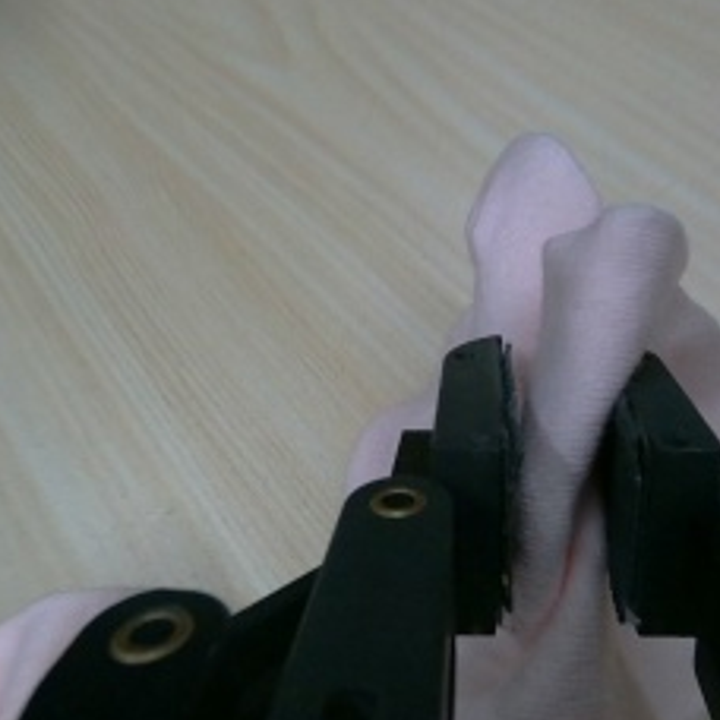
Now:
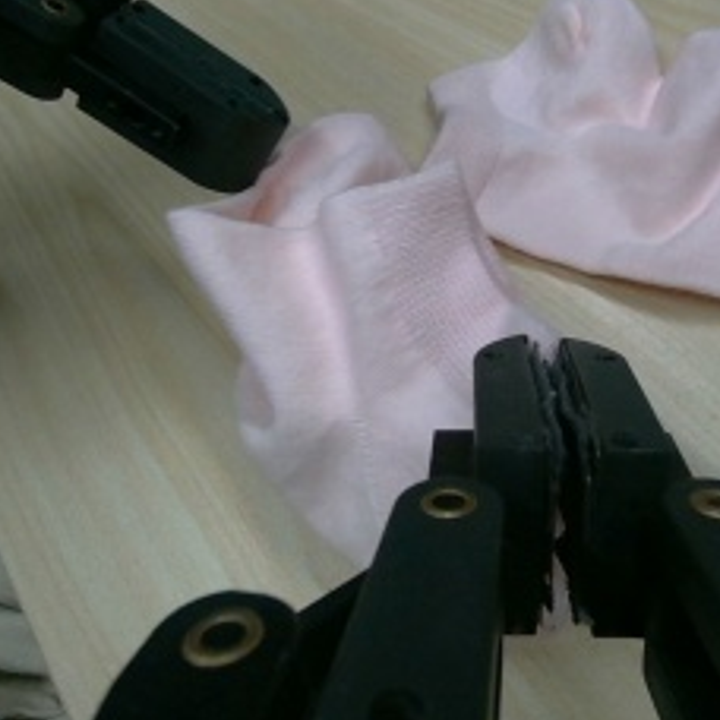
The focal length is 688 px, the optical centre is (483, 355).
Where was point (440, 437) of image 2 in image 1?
on the gripper
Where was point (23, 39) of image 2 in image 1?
moved
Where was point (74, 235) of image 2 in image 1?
out of view
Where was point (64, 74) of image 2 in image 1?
moved
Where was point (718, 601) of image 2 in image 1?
on the gripper
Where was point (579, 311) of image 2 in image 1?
hidden
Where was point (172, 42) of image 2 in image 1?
moved
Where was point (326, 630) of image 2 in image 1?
on the gripper
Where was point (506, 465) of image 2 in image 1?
on the gripper
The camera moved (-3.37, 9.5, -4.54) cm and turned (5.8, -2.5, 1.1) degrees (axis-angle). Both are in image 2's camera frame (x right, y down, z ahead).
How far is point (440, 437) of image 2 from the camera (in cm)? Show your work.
Match in image 1: it moves with the camera, so can't triangulate
Estimated depth ≈ 8.8 cm
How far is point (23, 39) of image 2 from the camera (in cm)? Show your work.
Match in image 1: it moved, so can't triangulate
Estimated depth ≈ 13.0 cm
